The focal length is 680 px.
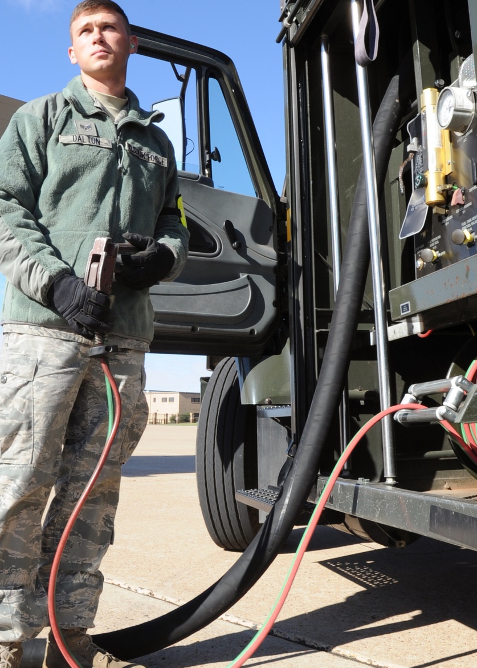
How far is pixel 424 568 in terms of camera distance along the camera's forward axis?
3.21 meters

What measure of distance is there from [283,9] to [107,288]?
1.62 m

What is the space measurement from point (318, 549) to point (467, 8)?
8.82 feet

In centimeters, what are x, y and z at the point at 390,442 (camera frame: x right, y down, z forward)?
(46, 33, 207)

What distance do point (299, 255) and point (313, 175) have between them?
0.36 meters

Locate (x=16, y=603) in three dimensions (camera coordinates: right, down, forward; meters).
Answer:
(-0.58, 0.70, 1.76)

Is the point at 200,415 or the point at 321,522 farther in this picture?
the point at 200,415

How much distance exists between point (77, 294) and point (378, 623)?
1585 millimetres

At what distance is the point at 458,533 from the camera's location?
155 centimetres

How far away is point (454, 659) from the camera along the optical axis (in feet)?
6.68

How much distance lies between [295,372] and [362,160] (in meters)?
0.92

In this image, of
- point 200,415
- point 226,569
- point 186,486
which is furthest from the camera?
point 186,486

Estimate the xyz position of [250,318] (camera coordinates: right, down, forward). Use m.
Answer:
(0.06, -0.07, 3.19)

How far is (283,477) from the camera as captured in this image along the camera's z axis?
2.62 meters

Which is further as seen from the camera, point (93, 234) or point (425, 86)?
point (425, 86)

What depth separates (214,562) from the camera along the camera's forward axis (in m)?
3.37

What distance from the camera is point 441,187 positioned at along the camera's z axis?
6.72 feet

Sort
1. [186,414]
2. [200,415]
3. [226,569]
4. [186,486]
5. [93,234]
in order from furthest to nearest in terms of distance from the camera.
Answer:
[186,414] → [186,486] → [200,415] → [226,569] → [93,234]

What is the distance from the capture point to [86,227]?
1.95m

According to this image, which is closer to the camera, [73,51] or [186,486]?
[73,51]

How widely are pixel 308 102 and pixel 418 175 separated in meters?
0.80

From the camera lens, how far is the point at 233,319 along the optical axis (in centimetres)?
315

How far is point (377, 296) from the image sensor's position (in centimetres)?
211
